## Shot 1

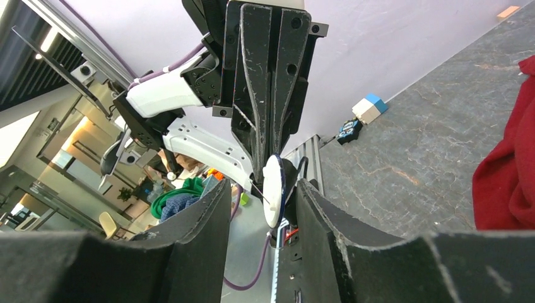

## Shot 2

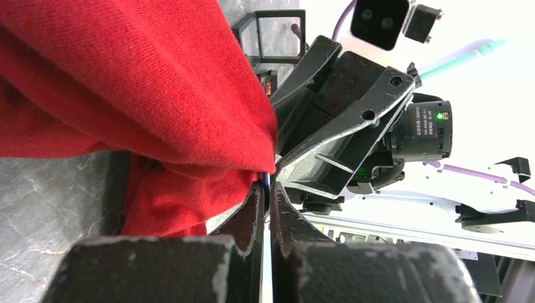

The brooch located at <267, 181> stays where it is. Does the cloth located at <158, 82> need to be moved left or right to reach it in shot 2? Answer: Right
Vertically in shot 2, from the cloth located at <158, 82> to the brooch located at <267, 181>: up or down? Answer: Down
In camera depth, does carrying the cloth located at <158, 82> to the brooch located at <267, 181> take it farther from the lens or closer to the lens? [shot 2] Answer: Farther
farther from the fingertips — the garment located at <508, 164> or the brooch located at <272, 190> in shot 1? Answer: The garment
